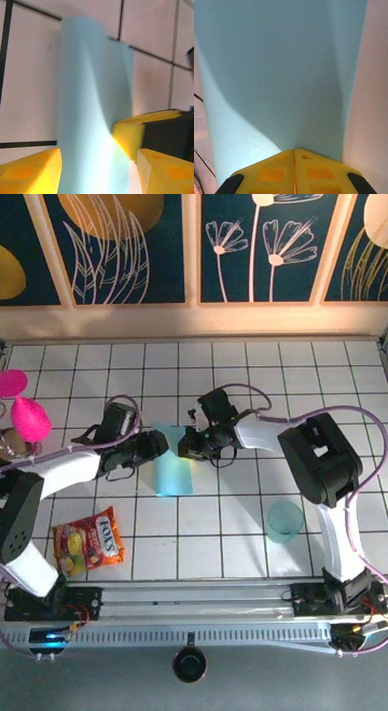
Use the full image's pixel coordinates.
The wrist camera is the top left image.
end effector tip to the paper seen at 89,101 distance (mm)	61
